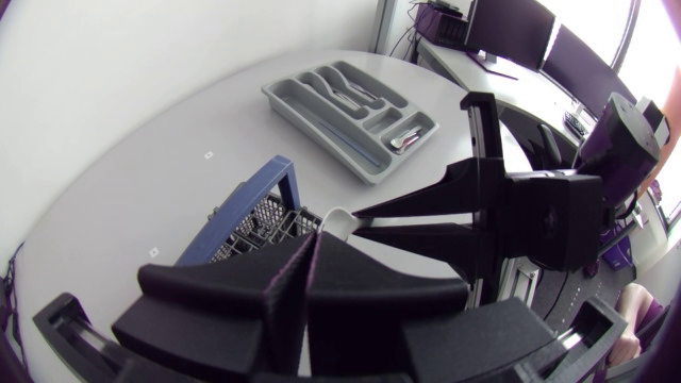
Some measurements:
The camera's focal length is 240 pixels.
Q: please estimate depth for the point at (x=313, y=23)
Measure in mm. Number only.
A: 840
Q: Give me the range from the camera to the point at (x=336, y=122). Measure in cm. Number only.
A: 53.0
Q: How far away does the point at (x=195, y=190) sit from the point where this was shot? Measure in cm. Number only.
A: 41.0
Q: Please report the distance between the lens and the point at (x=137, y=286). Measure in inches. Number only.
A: 10.9
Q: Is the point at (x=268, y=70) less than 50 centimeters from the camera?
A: No
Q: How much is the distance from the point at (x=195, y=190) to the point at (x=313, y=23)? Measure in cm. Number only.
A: 79.3
